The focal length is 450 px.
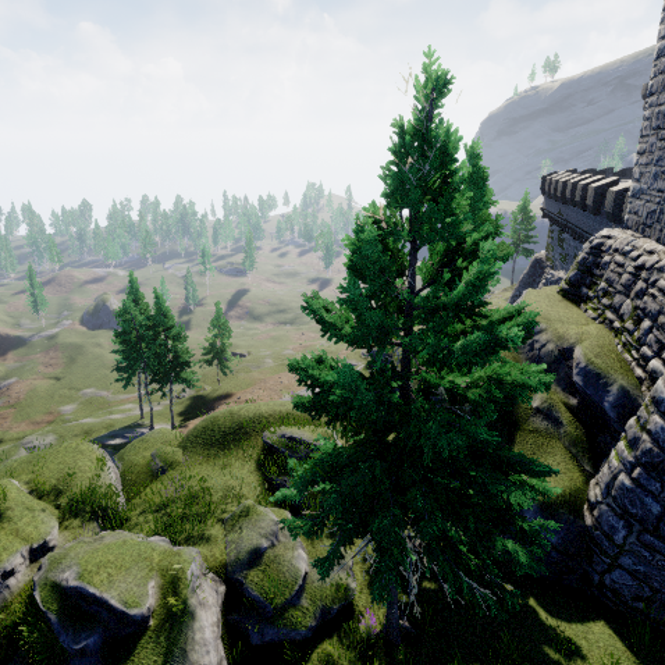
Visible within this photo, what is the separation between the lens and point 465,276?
783 cm

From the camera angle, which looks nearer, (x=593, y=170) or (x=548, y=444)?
(x=548, y=444)

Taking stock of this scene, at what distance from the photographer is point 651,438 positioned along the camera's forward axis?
1196 centimetres

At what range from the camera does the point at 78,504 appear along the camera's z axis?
47.8 feet

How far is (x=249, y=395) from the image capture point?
47.5 meters

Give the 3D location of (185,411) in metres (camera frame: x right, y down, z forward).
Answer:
(-15.85, 8.21, 47.49)

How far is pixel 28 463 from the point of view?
16.3 metres

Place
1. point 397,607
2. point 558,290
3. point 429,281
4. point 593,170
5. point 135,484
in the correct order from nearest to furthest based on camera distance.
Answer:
point 429,281, point 397,607, point 135,484, point 558,290, point 593,170

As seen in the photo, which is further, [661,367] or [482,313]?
[661,367]

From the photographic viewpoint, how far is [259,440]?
19061mm

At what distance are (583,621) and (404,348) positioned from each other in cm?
911

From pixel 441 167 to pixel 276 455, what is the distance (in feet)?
44.6

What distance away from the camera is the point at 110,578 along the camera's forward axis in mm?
10330

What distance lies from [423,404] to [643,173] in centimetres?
1544

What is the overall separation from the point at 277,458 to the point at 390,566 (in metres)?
10.3

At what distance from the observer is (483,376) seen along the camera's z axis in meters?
8.86

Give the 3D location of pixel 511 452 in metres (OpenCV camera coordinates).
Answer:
(3.04, 2.02, 8.23)

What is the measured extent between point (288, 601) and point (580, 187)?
31222 millimetres

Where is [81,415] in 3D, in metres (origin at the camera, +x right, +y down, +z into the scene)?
(-31.52, 10.17, 54.42)

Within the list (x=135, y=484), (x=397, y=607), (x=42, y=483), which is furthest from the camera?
(x=135, y=484)

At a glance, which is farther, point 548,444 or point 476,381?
point 548,444

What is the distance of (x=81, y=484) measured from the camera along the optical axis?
1467 cm

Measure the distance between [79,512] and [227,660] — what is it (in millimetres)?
6611
